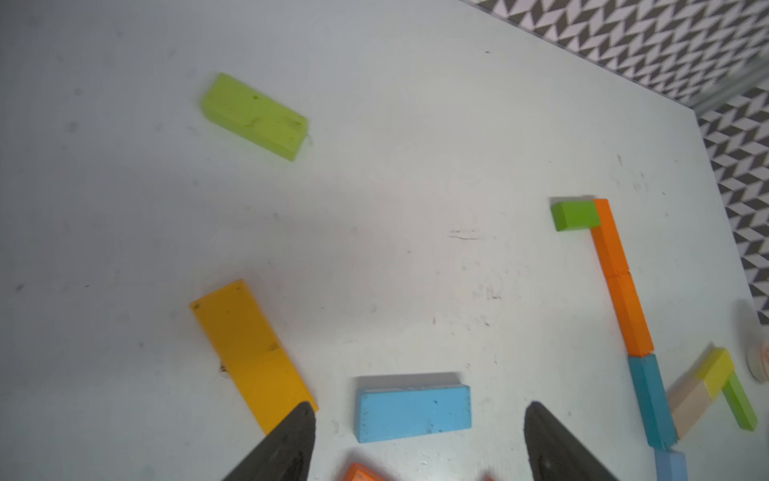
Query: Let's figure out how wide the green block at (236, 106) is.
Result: Just about 3.3 centimeters.
